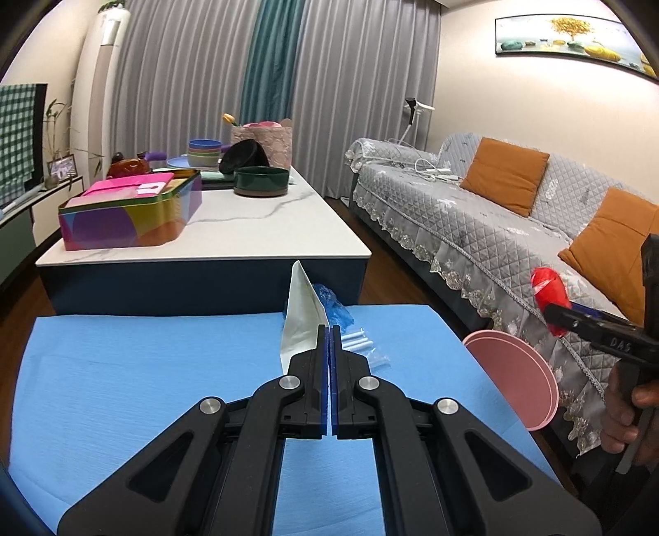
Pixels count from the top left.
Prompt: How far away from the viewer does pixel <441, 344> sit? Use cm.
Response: approximately 35.6 centimetres

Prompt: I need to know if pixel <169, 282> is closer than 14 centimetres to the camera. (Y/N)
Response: N

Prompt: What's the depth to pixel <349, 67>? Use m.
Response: approximately 1.649 metres

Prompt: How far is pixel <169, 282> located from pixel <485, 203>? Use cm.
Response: approximately 131.6 centimetres

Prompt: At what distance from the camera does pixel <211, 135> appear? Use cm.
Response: approximately 166.0 centimetres

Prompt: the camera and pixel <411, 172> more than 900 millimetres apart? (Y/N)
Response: Y

